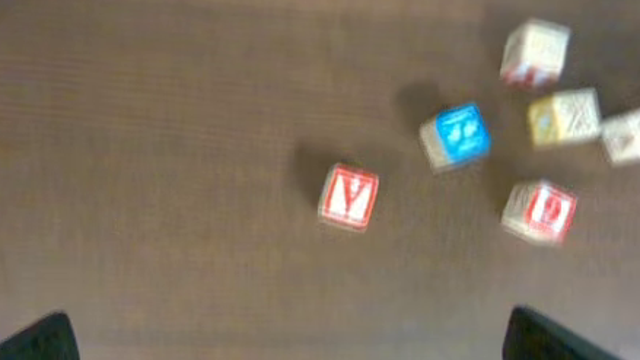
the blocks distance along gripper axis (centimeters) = 22
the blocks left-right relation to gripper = right
